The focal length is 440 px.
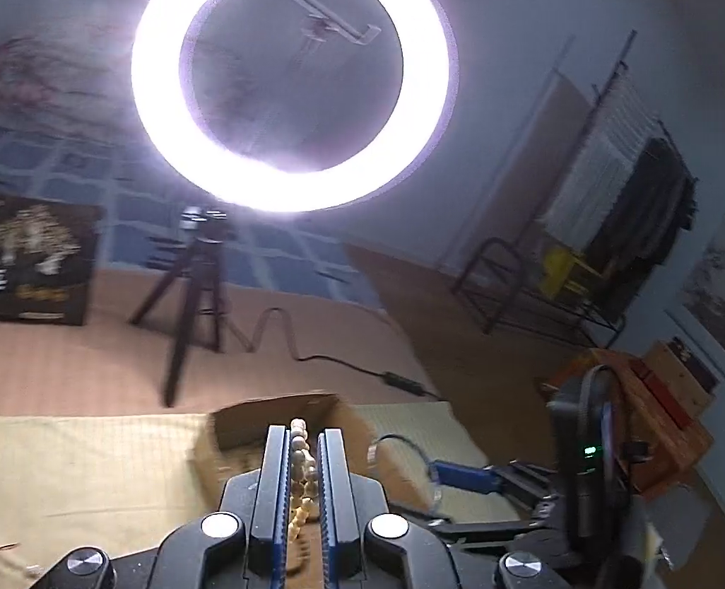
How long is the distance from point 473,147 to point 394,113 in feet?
6.057

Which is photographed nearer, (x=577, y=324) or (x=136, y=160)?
(x=136, y=160)

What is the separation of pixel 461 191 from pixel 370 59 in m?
1.925

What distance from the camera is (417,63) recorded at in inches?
12.82

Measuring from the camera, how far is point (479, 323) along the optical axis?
2.056m

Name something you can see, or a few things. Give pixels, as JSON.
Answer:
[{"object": "ring light", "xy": [290, 68]}]

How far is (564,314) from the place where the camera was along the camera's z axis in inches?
115.50

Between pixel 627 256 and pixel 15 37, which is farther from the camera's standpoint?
pixel 627 256

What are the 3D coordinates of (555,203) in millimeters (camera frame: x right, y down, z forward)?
(911, -432, 1883)

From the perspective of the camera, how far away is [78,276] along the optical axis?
1.282ft

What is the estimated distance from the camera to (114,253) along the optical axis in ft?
1.937

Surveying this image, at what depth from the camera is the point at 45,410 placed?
1.035 ft

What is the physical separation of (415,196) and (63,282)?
6.027 feet

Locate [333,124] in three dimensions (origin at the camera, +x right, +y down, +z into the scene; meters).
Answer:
(-0.021, -0.145, 0.352)

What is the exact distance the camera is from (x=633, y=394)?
1485 millimetres

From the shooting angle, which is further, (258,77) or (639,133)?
(639,133)

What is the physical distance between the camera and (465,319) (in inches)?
79.16

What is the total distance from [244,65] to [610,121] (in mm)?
1681
